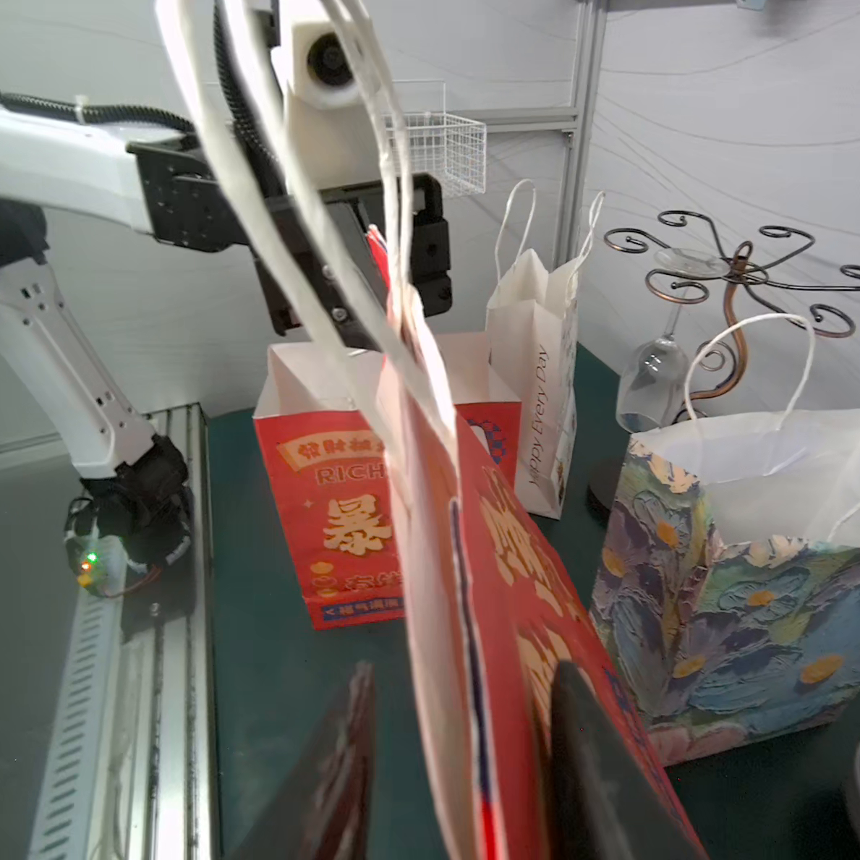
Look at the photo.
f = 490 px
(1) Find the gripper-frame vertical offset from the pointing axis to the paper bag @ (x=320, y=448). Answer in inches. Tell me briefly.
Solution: The gripper should go 4.3 inches down.
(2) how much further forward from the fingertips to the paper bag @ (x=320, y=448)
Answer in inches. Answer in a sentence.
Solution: The along-axis distance from the fingertips to the paper bag @ (x=320, y=448) works out to 10.8 inches.
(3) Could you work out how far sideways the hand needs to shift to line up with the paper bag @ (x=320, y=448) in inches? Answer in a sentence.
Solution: Measured sideways from the fingers, the position of the paper bag @ (x=320, y=448) is 4.4 inches left.
